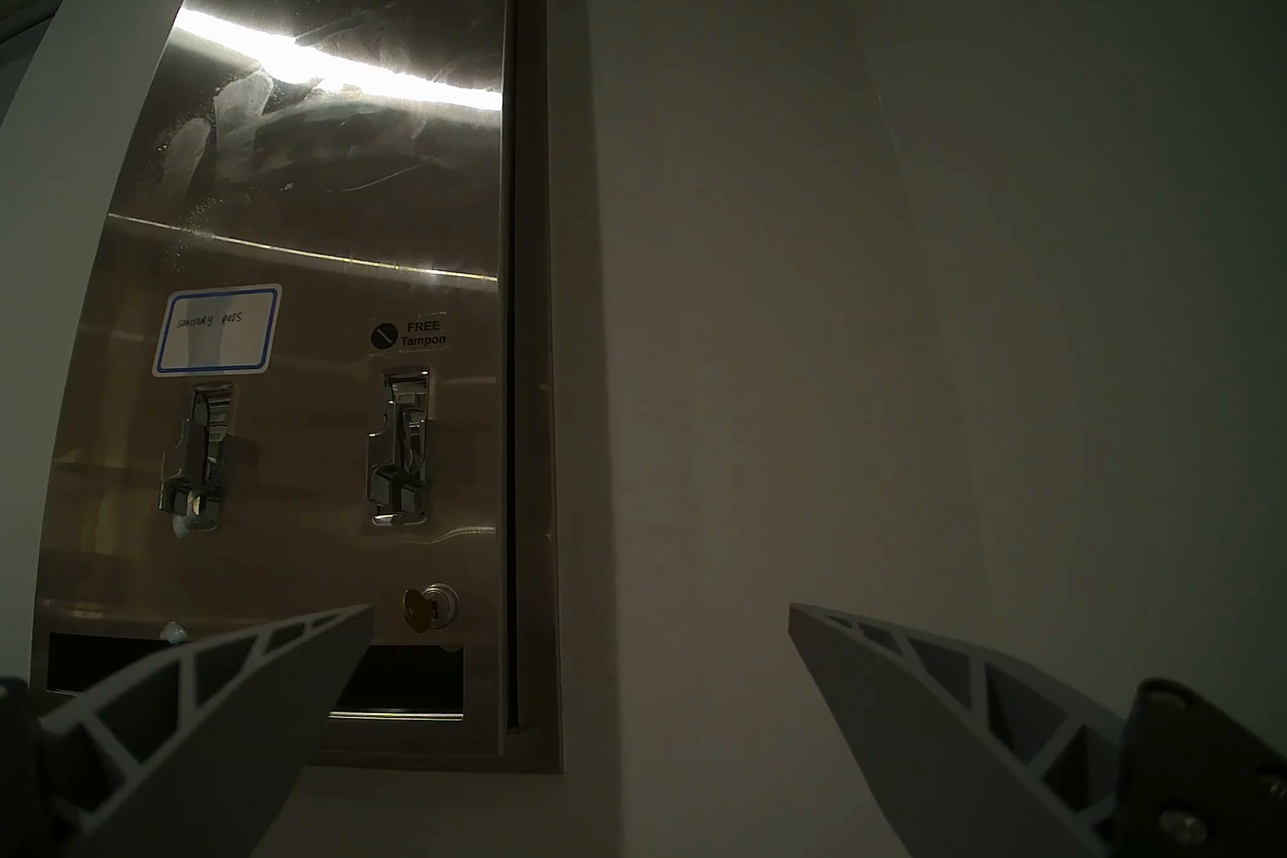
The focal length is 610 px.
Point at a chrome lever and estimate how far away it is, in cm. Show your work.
Position in the image: (399, 451)
Opposite edges: (397, 372), (397, 525)
Size in the image = 525 − 372 = 153 px
Physical size ≈ 8.5 cm
Depth = focal length × physical size / size in the image = 610 × 8.5 / 153 = 33.9 cm
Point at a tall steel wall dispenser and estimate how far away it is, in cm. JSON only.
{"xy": [309, 403], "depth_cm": 34.1}
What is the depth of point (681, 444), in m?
0.37
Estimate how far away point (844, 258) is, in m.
0.39
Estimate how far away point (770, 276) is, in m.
0.40
